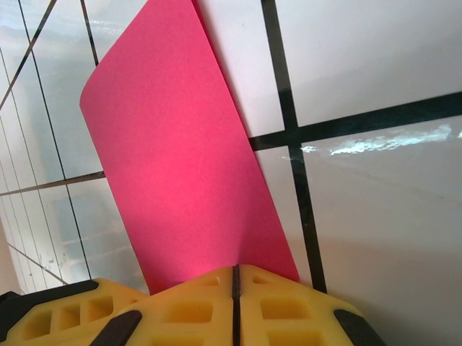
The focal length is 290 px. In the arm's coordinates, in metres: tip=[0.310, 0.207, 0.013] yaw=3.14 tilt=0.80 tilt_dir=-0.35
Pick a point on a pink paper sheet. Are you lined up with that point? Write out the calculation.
Pink paper sheet: at (185, 178)
Where the gripper would land if lowered vertically: (242, 278)
Offset right in the image ≈ -0.026 m
Offset up in the image ≈ 0.031 m
Image right, in the arm's axes = (cos(yaw), sin(yaw)) = (cos(3.14), sin(3.14)) = (-1.000, 0.002)
Image up, in the arm's axes = (-sin(yaw), cos(yaw)) = (-0.002, -1.000)
Move = offset right · image right + offset up · image up = -0.026 · (-1.000, 0.002) + 0.031 · (-0.002, -1.000) = (0.026, -0.031) m
Goal = tip + move = (0.310, 0.207) + (0.026, -0.031) = (0.336, 0.176) m
Length of the move = √(0.026² + (-0.031)²) = 0.040 m
Lined up (within 0.02 m)? 0.040 ≥ 0.02, so no
